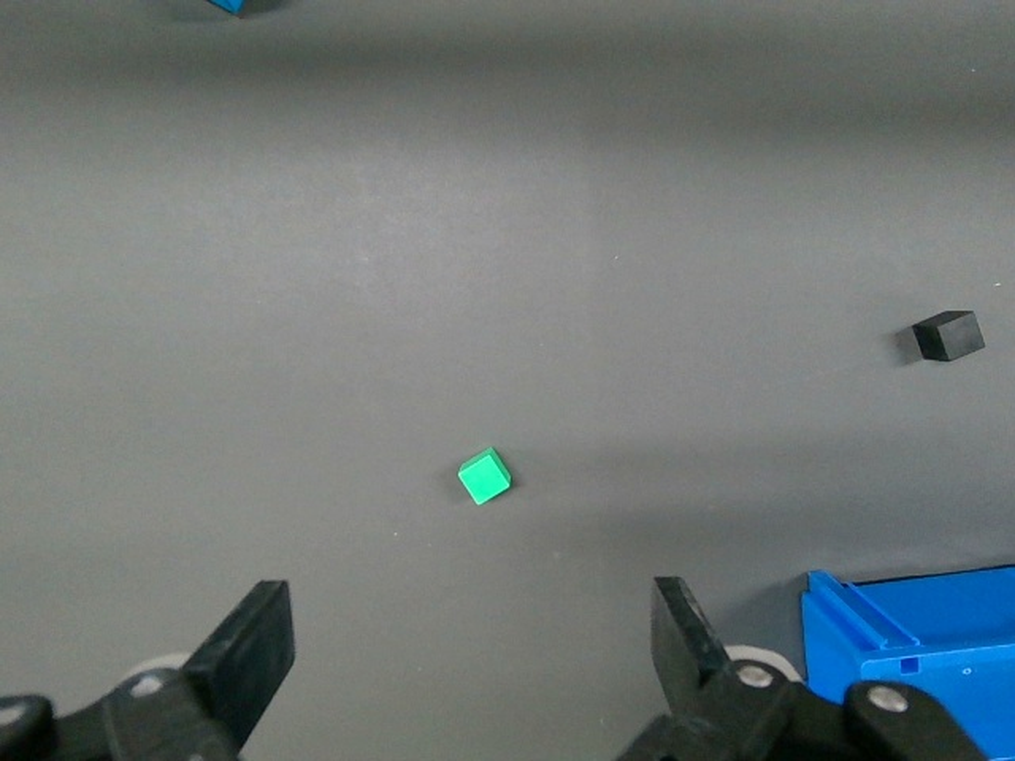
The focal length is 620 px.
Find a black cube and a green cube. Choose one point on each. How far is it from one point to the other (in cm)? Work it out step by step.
Black cube: at (949, 335), depth: about 54.7 cm
Green cube: at (486, 476), depth: about 56.9 cm
Difference in the image plane: about 43.6 cm
Depth difference = 56.9 - 54.7 = 2.2 cm
Distance = sqrt(difference in the image plane^2 + depth difference^2) = sqrt(43.6^2 + 2.2^2) = 43.7 cm
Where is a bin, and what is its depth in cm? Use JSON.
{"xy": [914, 633], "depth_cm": 52.2}
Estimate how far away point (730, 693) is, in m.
0.101
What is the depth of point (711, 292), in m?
0.574
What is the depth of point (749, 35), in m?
0.546
